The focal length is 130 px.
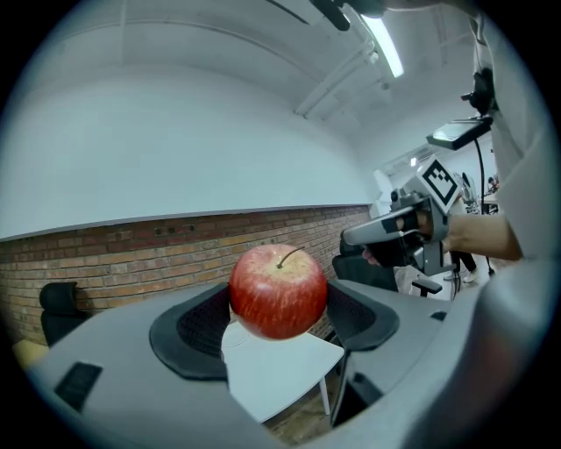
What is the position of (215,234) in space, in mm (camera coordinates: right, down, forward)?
(-397, 76, 761)

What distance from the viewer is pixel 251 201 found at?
805 mm

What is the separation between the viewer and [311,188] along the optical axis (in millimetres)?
1214

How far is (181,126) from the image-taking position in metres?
0.614

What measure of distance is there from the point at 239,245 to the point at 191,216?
1.132 ft

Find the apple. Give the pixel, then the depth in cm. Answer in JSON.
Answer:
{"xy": [279, 294], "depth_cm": 6.6}

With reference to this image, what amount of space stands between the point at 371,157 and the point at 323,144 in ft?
5.121

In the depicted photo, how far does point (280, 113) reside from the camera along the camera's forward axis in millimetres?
1289

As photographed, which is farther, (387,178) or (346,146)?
(387,178)

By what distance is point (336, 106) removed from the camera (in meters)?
1.774

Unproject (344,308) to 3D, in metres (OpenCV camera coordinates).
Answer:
(0.036, 0.049, 0.063)

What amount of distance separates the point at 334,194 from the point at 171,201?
4.913ft

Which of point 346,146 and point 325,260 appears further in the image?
point 346,146

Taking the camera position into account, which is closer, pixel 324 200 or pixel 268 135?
pixel 268 135

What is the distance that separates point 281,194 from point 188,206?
2.041 ft

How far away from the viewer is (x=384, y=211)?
2.506m

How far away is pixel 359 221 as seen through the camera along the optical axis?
2.056 meters

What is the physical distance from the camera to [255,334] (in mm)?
69
